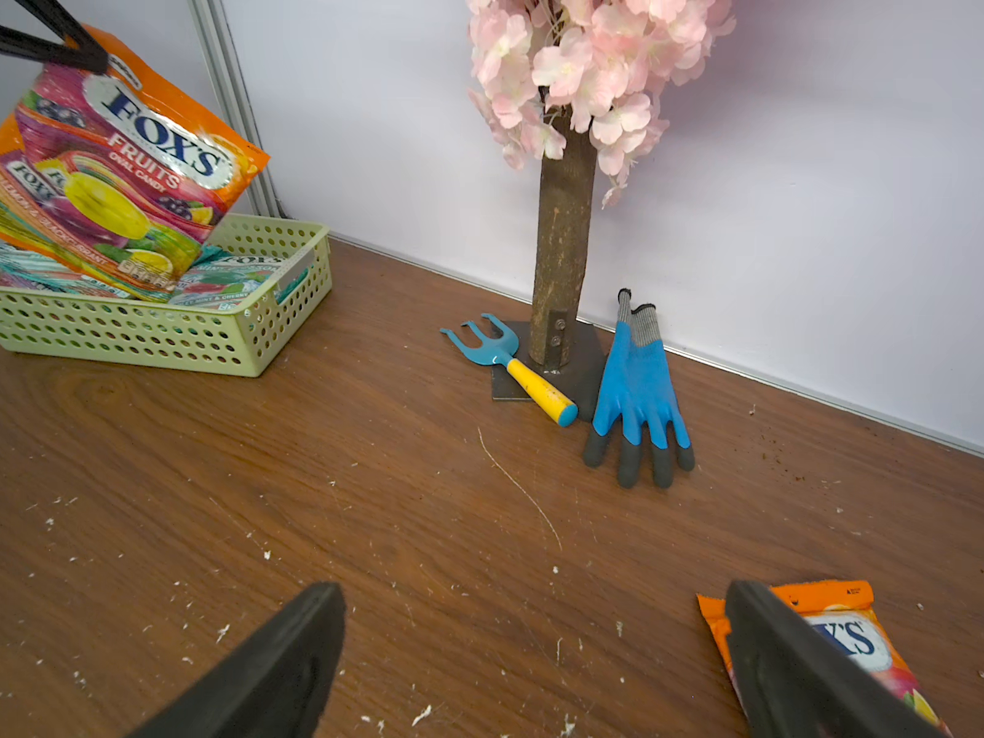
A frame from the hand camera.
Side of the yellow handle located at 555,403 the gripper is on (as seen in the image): left
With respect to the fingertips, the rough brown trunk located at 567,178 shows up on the right side of the frame.
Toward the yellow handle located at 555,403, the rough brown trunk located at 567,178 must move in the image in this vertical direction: down.
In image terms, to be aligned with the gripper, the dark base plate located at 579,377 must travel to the left.
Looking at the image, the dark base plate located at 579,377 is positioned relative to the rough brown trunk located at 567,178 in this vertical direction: down.
